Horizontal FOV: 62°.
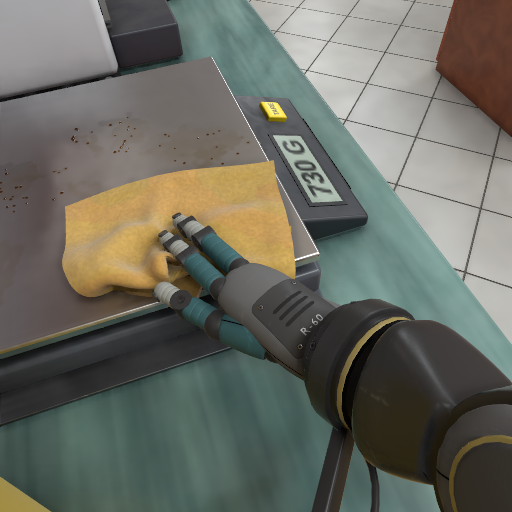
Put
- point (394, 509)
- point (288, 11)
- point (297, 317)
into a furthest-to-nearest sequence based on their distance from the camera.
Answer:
point (288, 11), point (394, 509), point (297, 317)

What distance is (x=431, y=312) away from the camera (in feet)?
1.14

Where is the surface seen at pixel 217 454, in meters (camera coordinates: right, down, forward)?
(-0.026, 0.134, 0.290)

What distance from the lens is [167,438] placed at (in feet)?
0.97

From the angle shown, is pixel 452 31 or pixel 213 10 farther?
pixel 452 31

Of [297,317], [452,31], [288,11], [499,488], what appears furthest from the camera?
[288,11]

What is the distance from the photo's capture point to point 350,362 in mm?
182

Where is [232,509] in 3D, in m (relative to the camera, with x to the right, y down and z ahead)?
(-0.015, 0.160, 0.270)

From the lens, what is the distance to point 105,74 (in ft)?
1.85

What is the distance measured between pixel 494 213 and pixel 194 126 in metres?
1.44

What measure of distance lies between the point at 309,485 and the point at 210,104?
34.5cm

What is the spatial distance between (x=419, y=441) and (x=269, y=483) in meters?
0.16

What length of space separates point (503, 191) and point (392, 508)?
5.288ft

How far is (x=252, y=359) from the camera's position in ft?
1.08

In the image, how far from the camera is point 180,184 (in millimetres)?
355

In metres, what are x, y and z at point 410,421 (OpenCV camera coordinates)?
(0.056, 0.060, 0.156)

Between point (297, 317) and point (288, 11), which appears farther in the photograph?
point (288, 11)

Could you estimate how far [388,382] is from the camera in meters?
0.17

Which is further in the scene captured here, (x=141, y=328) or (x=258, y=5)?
(x=258, y=5)

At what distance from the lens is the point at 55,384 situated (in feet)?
1.05

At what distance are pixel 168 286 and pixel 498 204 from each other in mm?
1595

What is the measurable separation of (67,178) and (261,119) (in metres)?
0.20

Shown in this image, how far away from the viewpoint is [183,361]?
1.070ft
